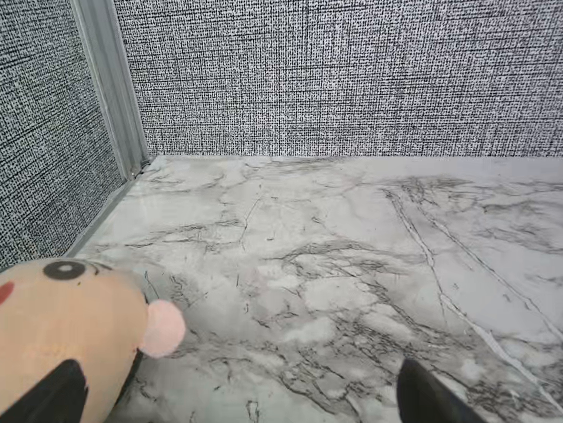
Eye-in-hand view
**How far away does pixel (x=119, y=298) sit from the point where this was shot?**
The camera is 183 mm from pixel (x=119, y=298).

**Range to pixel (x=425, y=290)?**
That's 289 mm.

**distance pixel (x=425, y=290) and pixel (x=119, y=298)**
They're about 238 mm apart.

